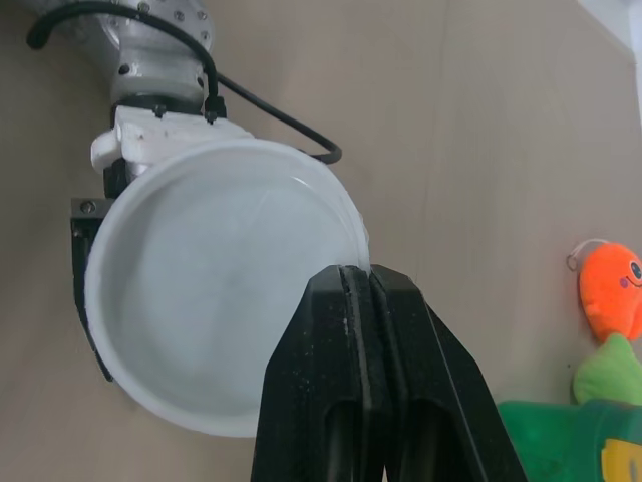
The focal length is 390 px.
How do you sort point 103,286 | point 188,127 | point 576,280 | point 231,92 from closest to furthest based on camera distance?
point 103,286
point 188,127
point 231,92
point 576,280

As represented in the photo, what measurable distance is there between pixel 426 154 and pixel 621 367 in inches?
9.97

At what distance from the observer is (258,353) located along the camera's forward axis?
0.349 ft

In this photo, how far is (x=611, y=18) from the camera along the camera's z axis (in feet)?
1.94

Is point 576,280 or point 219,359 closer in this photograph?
point 219,359

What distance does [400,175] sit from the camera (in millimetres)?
325

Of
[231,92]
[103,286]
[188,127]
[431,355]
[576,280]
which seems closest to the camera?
[431,355]

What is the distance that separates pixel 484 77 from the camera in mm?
409

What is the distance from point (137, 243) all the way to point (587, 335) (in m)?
0.43

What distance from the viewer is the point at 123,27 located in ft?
0.62

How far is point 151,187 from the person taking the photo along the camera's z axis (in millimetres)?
93

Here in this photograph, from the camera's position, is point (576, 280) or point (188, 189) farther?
point (576, 280)

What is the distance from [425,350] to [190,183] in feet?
0.23

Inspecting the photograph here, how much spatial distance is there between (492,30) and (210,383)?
0.48m

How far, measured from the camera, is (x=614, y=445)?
0.22 meters

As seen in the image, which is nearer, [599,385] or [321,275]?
[321,275]

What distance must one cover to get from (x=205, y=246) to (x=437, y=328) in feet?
0.21

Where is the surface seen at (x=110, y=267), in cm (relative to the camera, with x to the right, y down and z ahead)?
(-5.0, 0.6, 9.1)

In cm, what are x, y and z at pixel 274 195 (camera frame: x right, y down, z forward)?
(-1.4, -1.2, 10.8)

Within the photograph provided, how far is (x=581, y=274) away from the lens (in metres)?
0.39

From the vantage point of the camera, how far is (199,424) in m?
0.09

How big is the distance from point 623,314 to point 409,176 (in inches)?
9.60

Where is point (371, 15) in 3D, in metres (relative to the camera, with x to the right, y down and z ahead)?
(0.043, -0.203, 0.354)
